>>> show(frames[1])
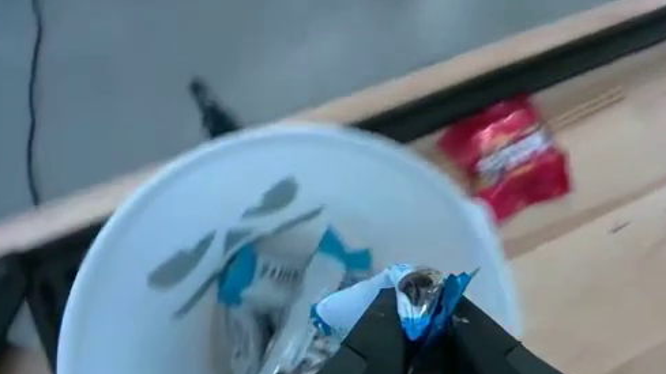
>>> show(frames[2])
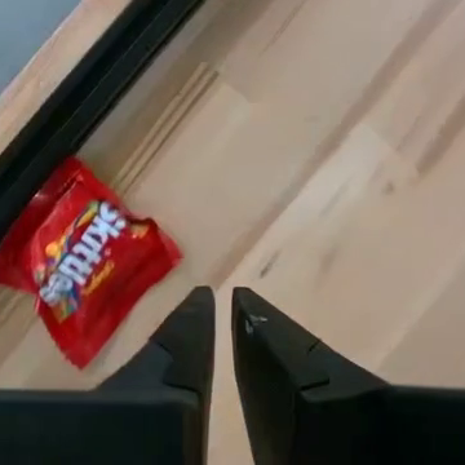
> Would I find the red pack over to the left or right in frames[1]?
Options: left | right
right
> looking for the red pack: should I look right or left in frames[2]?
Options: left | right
left
